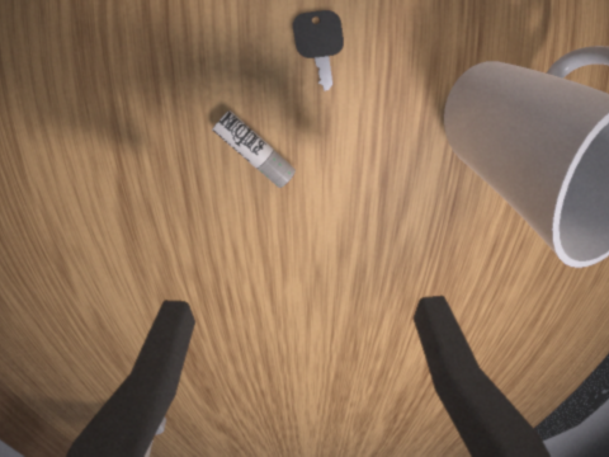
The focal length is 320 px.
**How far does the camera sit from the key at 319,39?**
roughly 14.1 centimeters

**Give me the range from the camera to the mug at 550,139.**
roughly 8.5 centimeters

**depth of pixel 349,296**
roughly 24.1 centimeters

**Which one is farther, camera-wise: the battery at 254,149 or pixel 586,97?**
the battery at 254,149

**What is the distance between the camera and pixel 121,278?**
roughly 23.0 centimeters

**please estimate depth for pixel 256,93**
roughly 15.9 centimeters

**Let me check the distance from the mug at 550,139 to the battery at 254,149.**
roughly 13.5 centimeters

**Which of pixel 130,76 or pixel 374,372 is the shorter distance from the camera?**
pixel 130,76

